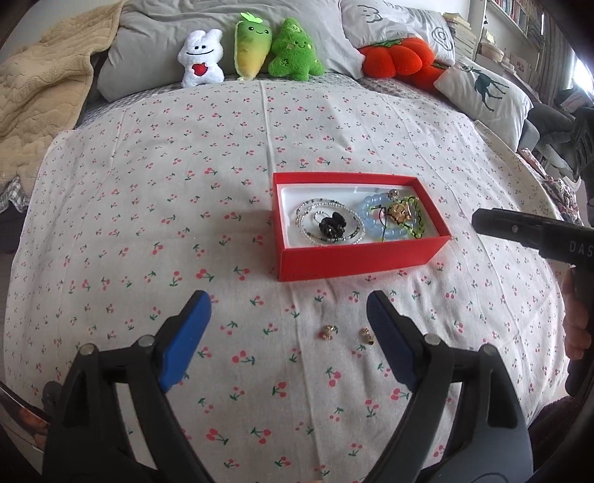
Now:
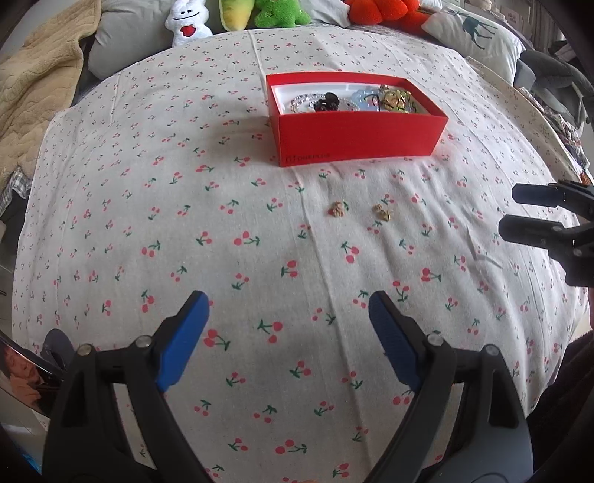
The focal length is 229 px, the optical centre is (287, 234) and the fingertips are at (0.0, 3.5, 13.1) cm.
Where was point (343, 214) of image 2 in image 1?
[332, 338]
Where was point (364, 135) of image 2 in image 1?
[364, 258]
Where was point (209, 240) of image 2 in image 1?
[209, 355]
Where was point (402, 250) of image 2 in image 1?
[379, 373]
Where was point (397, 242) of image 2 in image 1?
[376, 366]
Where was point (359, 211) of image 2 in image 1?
[347, 335]
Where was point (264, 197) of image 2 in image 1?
[261, 322]
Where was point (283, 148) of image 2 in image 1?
[283, 270]
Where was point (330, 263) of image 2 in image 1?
[315, 387]
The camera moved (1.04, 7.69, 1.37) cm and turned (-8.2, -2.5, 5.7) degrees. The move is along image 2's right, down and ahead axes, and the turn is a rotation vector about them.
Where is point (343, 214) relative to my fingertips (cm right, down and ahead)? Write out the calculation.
Same point in image 1: (332, 338)
Lens distortion: too large to triangulate
Depth by eye: about 17.9 cm
Right of the camera = (x - centre x) * depth / focal length = (343 - 287) * 17.9 / 229 = 4.4 cm
Down from the camera = (y - centre y) * depth / focal length = (214 - 234) * 17.9 / 229 = -1.6 cm
From the fingertips = (right, down, depth) - fingertips = (4.4, -1.6, 17.9) - (0.0, 3.5, 13.1) = (4.4, -5.1, 4.8) cm
Between the fingers? no
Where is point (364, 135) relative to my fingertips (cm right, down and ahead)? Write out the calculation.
Same point in image 1: (364, 258)
Lens distortion: too large to triangulate
Depth by eye: about 18.5 cm
Right of the camera: about 7.0 cm
Down from the camera: about -8.9 cm
From the fingertips = (right, down, depth) - fingertips = (7.0, -8.9, 18.5) - (0.0, 3.5, 13.1) = (7.0, -12.4, 5.4) cm
Between the fingers? no
